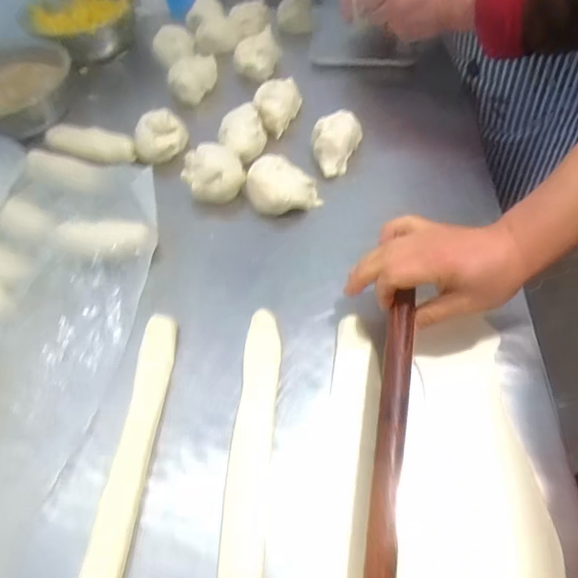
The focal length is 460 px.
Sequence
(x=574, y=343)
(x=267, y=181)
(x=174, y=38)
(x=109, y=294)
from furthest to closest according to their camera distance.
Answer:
(x=574, y=343)
(x=174, y=38)
(x=267, y=181)
(x=109, y=294)

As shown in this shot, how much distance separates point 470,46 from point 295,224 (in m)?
0.389

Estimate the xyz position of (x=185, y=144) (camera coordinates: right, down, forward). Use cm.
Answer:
(-13.9, -19.4, 60.9)

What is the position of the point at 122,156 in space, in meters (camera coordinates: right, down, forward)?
(-0.225, -0.178, 0.614)

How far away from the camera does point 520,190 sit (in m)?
0.801

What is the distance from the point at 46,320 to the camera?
1.534 ft

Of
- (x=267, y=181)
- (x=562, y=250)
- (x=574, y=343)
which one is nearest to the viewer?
(x=562, y=250)

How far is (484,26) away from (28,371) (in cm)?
70.2

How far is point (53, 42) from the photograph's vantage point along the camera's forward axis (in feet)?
2.415

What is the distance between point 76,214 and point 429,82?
572 millimetres

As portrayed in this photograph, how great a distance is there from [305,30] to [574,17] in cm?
43.4

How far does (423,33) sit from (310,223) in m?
0.312

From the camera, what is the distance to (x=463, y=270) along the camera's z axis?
0.368 m

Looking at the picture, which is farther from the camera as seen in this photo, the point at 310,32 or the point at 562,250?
the point at 310,32

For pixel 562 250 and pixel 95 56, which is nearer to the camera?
pixel 562 250

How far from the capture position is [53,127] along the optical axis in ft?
2.058

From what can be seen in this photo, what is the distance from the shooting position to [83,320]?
18.56 inches

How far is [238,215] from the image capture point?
1.941ft

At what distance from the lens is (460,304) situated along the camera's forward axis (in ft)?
1.255

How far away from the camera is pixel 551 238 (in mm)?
355

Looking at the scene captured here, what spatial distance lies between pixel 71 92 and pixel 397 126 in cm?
54.6

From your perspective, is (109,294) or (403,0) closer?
(109,294)

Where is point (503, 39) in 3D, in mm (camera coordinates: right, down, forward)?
(299, -349, 635)
